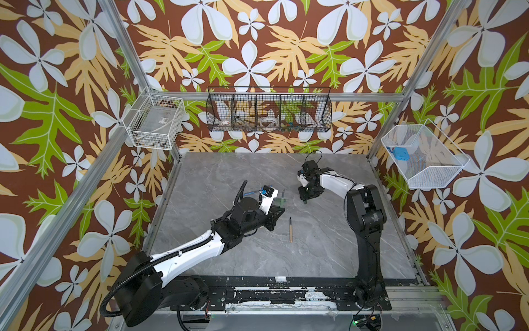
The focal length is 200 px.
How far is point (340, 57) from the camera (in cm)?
83.3
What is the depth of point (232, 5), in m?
0.702
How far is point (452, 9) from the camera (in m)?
0.701
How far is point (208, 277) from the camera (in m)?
0.828
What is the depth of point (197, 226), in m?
0.946
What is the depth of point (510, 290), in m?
0.534
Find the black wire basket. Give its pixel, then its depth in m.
(234, 108), 0.986 m
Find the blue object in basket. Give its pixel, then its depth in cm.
(401, 153), 87.2 cm
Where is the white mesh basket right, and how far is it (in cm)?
(427, 158), 82.4 cm
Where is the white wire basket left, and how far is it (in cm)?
(154, 121), 87.4 cm
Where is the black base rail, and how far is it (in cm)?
(228, 293), 77.4 cm
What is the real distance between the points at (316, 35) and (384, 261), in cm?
94.8
